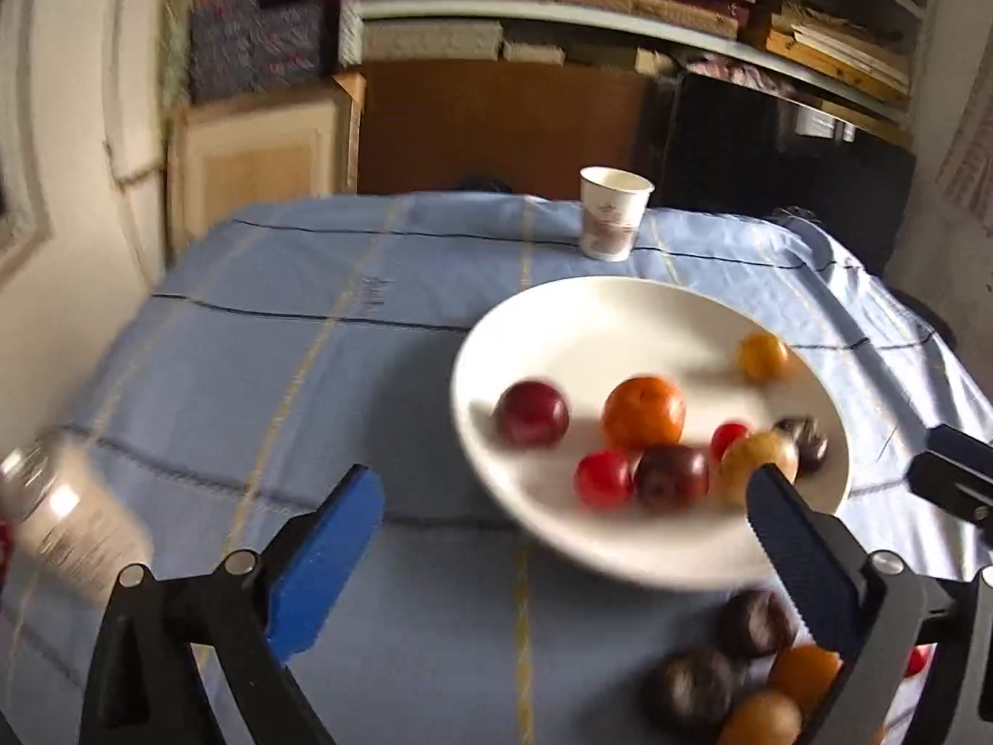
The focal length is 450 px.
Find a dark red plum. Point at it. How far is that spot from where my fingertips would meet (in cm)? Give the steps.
Where the fingertips would meet: pixel (562, 462), depth ≈ 13.1 cm
Dark red plum: pixel (532, 413), depth ≈ 23.7 cm
Forward = object depth - fingertip depth = 23.7 - 13.1 = 10.6 cm
Right of the fingertips ≈ -1.6 cm
Down from the fingertips ≈ 0.2 cm
Distance = √(forward² + right² + down²) = √(10.6² + (-1.6)² + 0.2²) = 10.7 cm
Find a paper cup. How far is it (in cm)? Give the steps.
Location: (614, 222)
Opposite edges: (580, 204), (639, 225)
Size in the image = √((639 - 580)² + (225 - 204)²) = 63 px
Actual size ≈ 6.3 cm
Depth = focal length · actual size / size in the image = 450 · 6.3 / 63 = 45.0 cm
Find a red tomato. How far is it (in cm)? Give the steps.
Location: (603, 479)
Opposite edges: (574, 483), (630, 477)
Size in the image = √((630 - 574)² + (483 - 477)²) = 56 px
Actual size ≈ 2.8 cm
Depth = focal length · actual size / size in the image = 450 · 2.8 / 56 = 22.5 cm
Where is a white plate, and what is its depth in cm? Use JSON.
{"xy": [571, 331], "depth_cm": 33.0}
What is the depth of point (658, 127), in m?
1.143
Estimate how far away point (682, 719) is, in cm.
13.0
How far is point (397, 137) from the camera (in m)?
1.075
